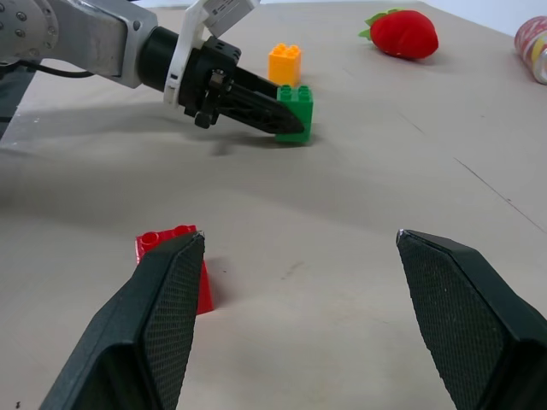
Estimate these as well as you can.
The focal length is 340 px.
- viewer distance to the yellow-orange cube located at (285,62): 36.8 centimetres.
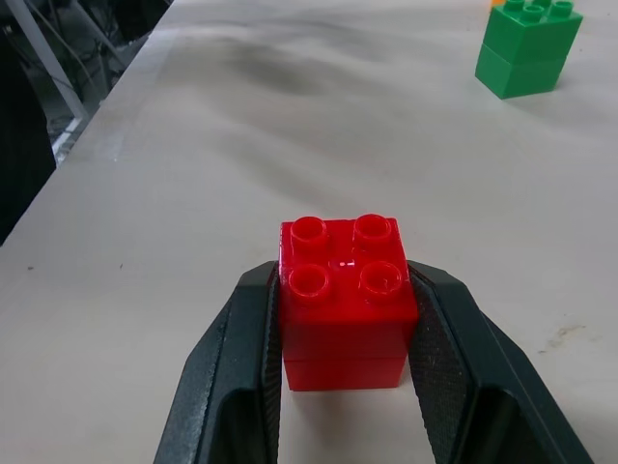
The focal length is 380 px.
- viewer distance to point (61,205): 16.1 centimetres.
